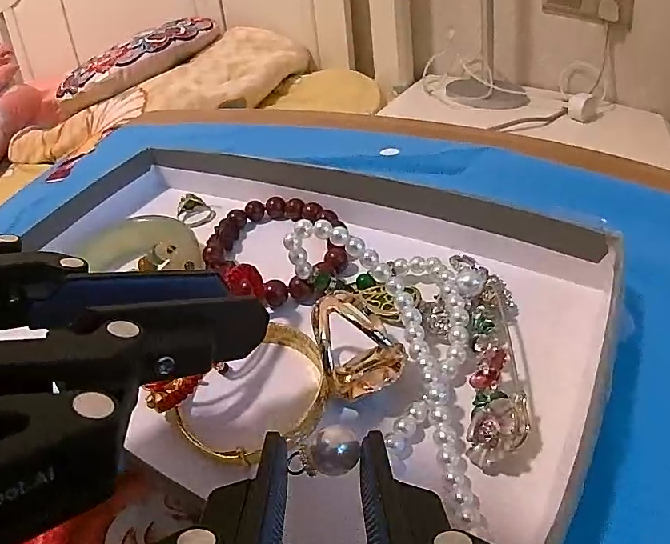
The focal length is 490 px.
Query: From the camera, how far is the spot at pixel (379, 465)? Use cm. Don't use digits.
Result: ten centimetres
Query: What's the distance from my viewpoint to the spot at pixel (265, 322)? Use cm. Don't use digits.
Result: fourteen centimetres
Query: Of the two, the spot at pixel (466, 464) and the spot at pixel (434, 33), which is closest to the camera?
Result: the spot at pixel (466, 464)
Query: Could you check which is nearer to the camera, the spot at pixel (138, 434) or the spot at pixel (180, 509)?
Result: the spot at pixel (180, 509)
